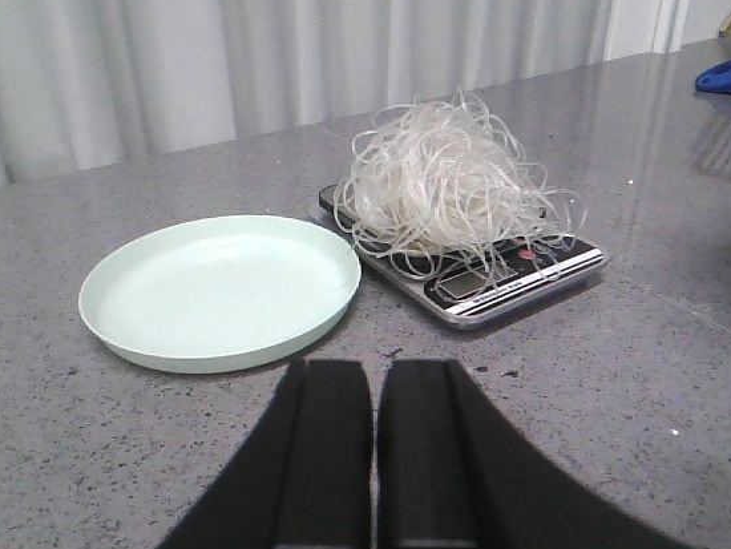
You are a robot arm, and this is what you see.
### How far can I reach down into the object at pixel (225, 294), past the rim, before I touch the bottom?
0.019 m.

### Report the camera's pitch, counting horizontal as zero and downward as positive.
30 degrees.

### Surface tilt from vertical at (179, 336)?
88 degrees.

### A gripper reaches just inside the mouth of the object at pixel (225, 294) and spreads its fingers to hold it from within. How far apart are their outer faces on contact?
0.177 m.

